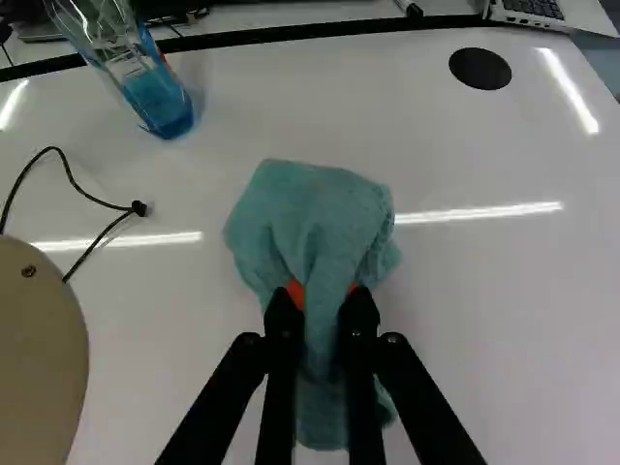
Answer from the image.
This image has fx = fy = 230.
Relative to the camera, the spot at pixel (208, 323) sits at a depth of 21.7 centimetres.
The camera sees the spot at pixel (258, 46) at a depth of 35.1 centimetres.
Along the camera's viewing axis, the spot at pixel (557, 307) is 21.8 centimetres out.
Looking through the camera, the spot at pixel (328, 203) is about 14.1 centimetres away.
